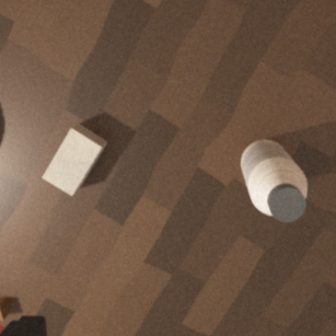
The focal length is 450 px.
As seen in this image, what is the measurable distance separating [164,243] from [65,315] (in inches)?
6.39

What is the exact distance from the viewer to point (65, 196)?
1.758 feet

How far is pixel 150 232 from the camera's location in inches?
21.21

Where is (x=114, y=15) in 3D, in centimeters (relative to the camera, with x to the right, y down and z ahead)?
(-5.5, -15.8, 48.2)

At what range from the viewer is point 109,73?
49.7 cm

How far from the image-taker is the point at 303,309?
1.800 ft

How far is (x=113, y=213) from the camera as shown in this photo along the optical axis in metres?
0.537

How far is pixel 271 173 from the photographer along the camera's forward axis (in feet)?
1.277

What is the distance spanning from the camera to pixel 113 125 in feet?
1.676

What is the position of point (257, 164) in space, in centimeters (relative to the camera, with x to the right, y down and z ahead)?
(8.4, -0.3, 41.7)

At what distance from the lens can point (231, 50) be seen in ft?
1.577

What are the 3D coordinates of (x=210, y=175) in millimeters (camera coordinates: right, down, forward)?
(49, 9, 516)

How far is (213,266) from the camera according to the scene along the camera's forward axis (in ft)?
1.783
